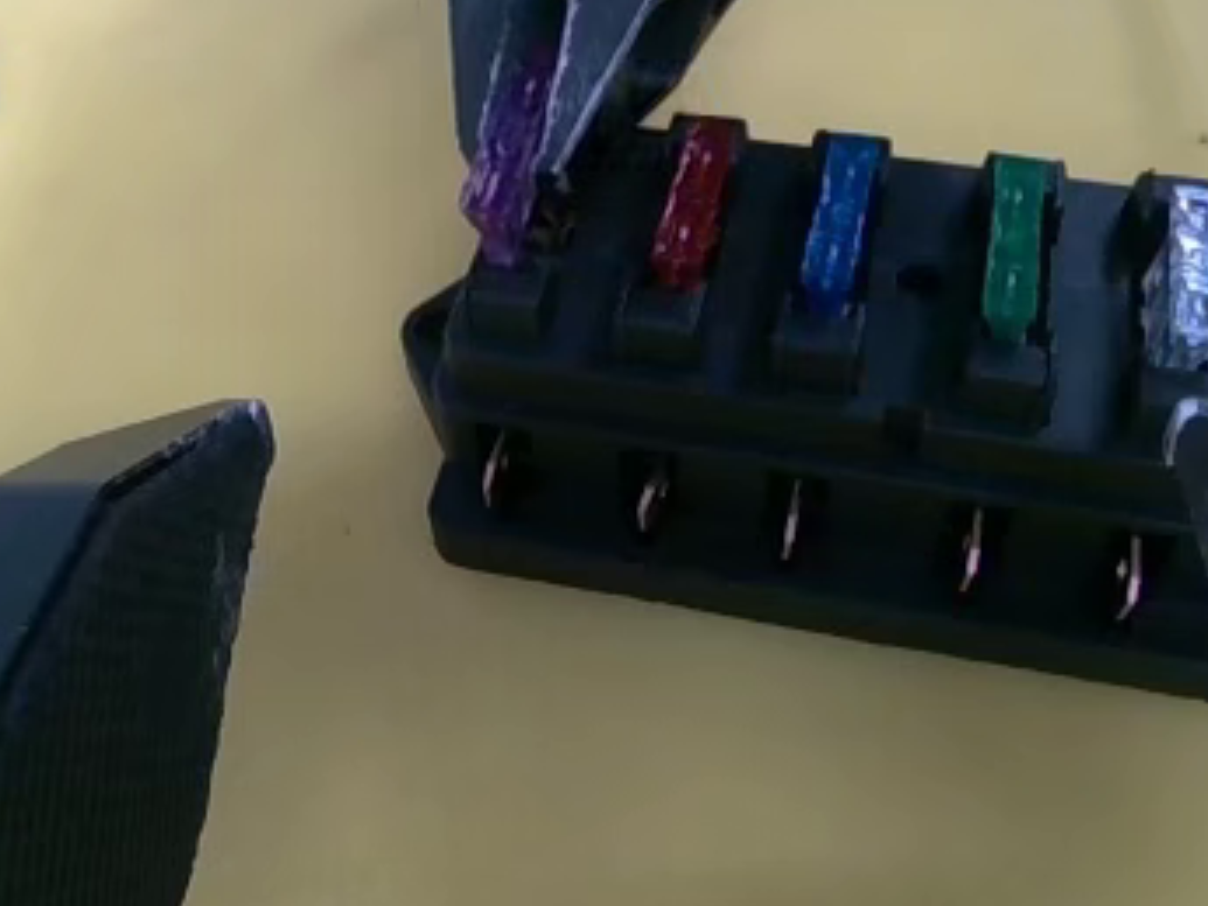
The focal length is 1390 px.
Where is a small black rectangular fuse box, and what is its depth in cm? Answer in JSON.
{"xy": [842, 390], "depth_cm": 13.2}
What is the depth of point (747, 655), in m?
0.15
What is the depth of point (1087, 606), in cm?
13.8
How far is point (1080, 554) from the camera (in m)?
0.14
